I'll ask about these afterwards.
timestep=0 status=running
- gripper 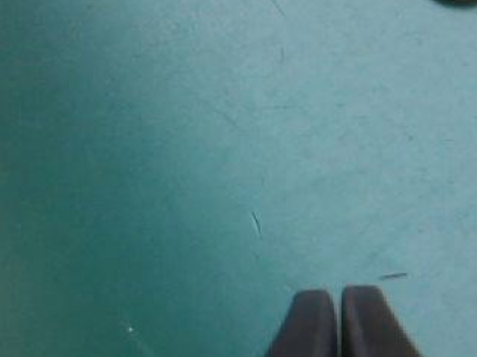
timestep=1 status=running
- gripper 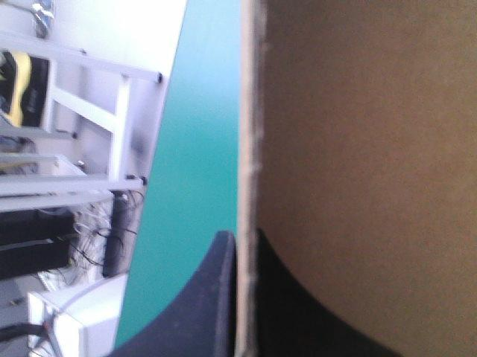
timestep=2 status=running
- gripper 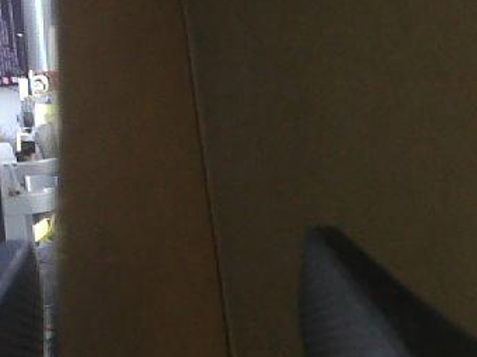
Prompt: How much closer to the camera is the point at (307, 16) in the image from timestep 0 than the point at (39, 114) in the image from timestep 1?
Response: 218.6 centimetres

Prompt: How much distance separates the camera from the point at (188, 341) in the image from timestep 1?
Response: 6.2 centimetres

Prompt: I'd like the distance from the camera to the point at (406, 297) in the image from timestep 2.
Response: 9.7 centimetres

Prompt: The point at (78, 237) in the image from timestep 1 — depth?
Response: 205.5 centimetres

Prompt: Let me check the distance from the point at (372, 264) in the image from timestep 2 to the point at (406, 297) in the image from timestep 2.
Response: 1.0 centimetres

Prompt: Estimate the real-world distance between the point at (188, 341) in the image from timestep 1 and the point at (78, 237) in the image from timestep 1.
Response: 220.7 centimetres

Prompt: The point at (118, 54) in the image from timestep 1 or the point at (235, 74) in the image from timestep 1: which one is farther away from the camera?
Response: the point at (118, 54) in the image from timestep 1

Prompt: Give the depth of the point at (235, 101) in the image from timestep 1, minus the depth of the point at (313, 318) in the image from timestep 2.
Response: 27.7 centimetres

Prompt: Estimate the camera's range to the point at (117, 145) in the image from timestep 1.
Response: 159.2 centimetres

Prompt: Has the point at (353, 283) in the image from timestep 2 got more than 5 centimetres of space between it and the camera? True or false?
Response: true

